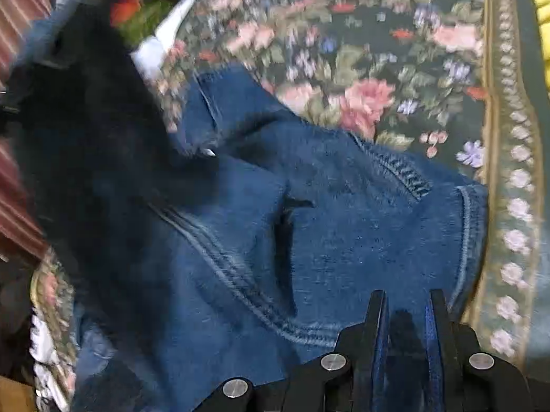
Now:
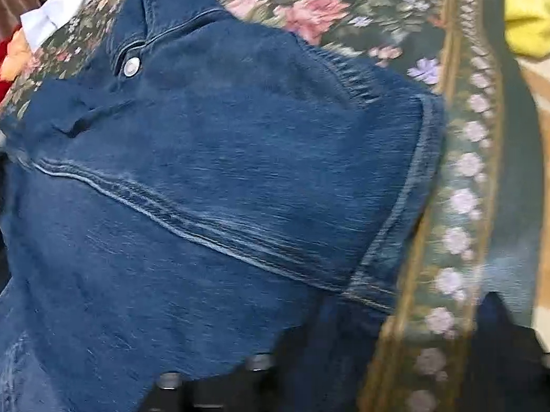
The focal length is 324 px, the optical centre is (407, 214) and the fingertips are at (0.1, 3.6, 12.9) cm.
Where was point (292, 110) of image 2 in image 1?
[358, 211]
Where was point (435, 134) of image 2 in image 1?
[477, 216]
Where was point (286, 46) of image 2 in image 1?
[346, 148]
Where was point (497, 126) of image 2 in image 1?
[537, 199]
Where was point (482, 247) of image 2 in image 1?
[528, 313]
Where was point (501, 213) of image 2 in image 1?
[543, 281]
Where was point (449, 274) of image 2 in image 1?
[502, 336]
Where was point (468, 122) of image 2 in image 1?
[512, 199]
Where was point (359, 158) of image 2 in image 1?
[417, 243]
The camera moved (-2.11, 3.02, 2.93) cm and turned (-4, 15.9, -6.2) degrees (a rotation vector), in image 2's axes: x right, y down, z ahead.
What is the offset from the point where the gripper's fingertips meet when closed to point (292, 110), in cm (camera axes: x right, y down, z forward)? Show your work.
Same point in image 1: (358, 211)
Lens distortion: too large to triangulate
Depth by eye ≈ 14.6 cm
Right of the camera ≈ -5.6 cm
Down from the camera ≈ -5.1 cm
From the fingertips = (right, down, depth) − fingertips = (-5.6, -5.1, 14.6) − (0.1, 3.6, 12.9) = (-5.7, -8.7, 1.7) cm
Between the fingers? no
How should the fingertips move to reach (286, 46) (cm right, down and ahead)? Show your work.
Same point in image 1: (346, 148)
Lens distortion: too large to triangulate
Depth by eye ≈ 15.5 cm
Right of the camera ≈ -6.8 cm
Down from the camera ≈ -9.4 cm
From the fingertips = (right, down, depth) − fingertips = (-6.8, -9.4, 15.5) − (0.1, 3.6, 12.9) = (-6.9, -13.0, 2.6) cm
Between the fingers? no
